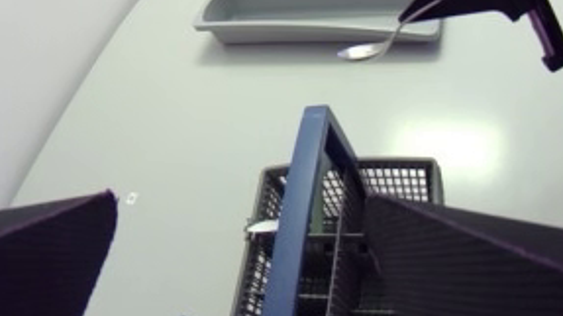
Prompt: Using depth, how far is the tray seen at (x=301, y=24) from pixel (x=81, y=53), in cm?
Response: 47.0 cm

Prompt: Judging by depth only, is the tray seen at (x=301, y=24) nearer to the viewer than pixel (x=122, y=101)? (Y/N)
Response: Y.

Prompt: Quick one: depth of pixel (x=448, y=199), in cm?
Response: I'd estimate 43.5 cm.

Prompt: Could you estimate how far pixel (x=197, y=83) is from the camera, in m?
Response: 0.656 m.

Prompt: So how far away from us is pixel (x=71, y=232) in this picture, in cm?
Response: It's about 8.1 cm away.

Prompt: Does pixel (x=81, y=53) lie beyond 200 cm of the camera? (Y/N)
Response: N.

